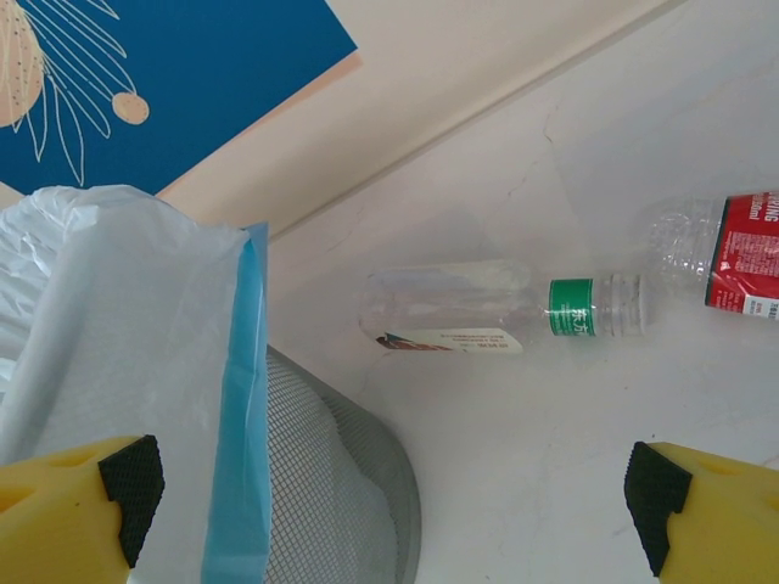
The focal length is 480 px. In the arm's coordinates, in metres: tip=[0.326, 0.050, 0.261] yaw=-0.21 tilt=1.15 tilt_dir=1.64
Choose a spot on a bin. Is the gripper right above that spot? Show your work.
Bin: pixel (341, 487)
Where the gripper would land: (621, 564)
Gap right in the image ≈ -0.132 m
Gap up in the image ≈ 0.038 m
Image right, in the arm's axes = (cos(yaw), sin(yaw)) = (cos(-0.21), sin(-0.21)) = (0.978, -0.208)
Image up, in the arm's axes = (-sin(yaw), cos(yaw)) = (0.208, 0.978)
Move = gap right × image right + gap up × image up = -0.132 × (0.978, -0.208) + 0.038 × (0.208, 0.978) = (-0.121, 0.065) m
New position = tip + move = (0.326, 0.050) + (-0.121, 0.065) = (0.205, 0.115) m
Length of the move = √((-0.121)² + 0.065²) = 0.137 m
Lined up (within 0.02 m)? 0.137 ≥ 0.02, so no
